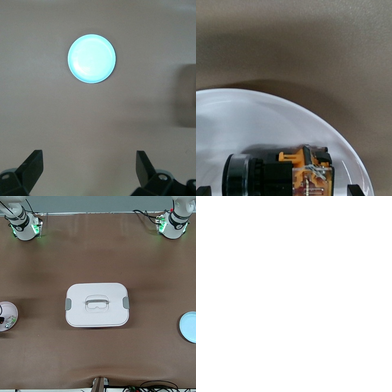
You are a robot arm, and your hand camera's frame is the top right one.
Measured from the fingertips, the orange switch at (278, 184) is 1.0 in away.
